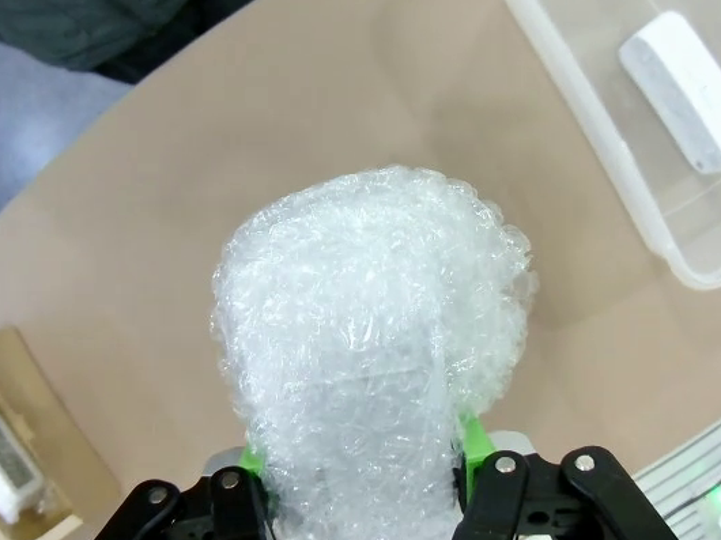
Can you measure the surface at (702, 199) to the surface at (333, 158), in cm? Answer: ~35 centimetres.
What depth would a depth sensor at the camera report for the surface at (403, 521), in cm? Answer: ~11 centimetres.
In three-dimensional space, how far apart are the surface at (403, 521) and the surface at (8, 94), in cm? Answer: ~208 centimetres.
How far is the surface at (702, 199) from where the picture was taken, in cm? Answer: ~38 centimetres.
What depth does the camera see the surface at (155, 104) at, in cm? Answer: ~45 centimetres.
